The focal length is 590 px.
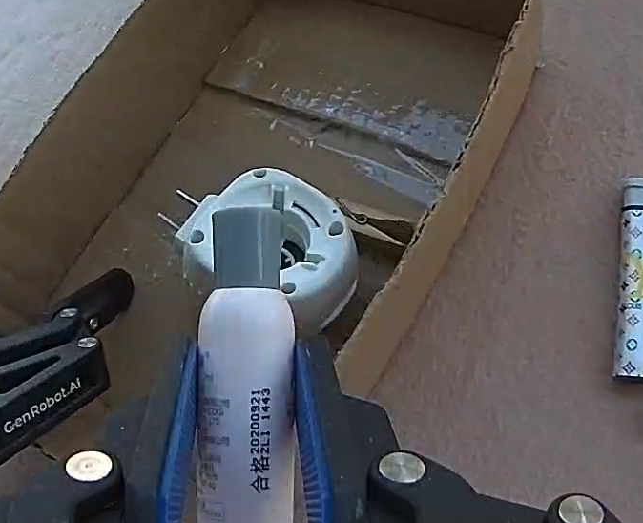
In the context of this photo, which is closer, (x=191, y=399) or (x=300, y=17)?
(x=191, y=399)

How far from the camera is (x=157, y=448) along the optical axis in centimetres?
8.7

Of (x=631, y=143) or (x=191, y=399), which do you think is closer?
(x=191, y=399)

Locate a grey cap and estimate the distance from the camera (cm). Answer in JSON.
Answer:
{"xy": [248, 249], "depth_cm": 12.1}

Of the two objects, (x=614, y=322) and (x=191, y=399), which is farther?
(x=614, y=322)

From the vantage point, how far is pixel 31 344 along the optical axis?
0.622ft

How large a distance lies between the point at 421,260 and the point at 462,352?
0.171 ft

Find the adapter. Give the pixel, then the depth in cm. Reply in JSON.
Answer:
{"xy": [328, 275], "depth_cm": 19.1}

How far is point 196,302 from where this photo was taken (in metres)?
0.25

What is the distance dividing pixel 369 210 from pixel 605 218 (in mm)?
100

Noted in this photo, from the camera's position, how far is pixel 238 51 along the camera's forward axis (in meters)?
0.30

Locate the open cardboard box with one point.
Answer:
(481, 151)

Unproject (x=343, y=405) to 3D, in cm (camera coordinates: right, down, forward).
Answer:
(0.4, 2.5, 10.1)

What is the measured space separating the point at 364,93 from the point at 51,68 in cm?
22.6

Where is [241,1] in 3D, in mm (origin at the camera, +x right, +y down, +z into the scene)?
(-41, -141, 297)

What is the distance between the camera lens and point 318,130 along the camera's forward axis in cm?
27.0

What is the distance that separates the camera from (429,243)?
0.615 feet

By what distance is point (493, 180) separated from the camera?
24.2 centimetres

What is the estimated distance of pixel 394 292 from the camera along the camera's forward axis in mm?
175

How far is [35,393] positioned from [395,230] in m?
0.15
